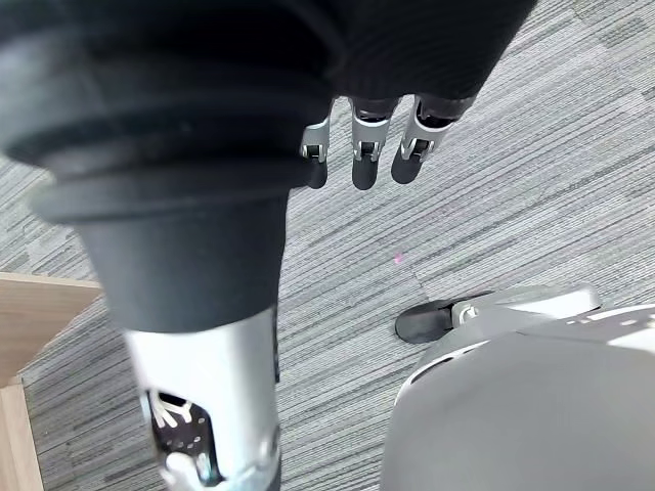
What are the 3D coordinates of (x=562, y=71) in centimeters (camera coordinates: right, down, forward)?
(45.9, -35.2, 56.8)

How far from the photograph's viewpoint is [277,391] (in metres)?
0.647

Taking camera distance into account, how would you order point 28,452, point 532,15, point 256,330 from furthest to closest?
point 28,452 → point 532,15 → point 256,330

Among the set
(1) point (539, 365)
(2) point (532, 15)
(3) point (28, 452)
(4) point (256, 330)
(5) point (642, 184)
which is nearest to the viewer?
(4) point (256, 330)

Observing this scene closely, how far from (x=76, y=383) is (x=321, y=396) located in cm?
67.9

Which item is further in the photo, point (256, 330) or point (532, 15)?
point (532, 15)

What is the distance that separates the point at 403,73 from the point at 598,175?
0.677 meters

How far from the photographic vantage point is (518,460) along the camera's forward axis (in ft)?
0.321

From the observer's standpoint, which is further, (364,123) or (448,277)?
(448,277)

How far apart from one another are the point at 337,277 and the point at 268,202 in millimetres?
590

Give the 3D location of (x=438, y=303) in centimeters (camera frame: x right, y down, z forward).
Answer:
(22.4, 8.5, 57.3)

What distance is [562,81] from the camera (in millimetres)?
567

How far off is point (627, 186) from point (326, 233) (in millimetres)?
540

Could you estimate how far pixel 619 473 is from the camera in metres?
0.072

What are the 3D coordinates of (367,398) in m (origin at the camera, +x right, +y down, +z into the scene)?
(0.096, 0.273, 0.597)

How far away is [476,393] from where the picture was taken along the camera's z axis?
0.451ft

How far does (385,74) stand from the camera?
64 millimetres

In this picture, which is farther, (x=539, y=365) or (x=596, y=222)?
(x=596, y=222)

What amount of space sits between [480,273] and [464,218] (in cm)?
10.7

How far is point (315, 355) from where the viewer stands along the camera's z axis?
63.3 cm

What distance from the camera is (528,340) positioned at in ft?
0.506

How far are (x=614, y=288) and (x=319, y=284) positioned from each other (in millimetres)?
514

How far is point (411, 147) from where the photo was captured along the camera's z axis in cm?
15.8
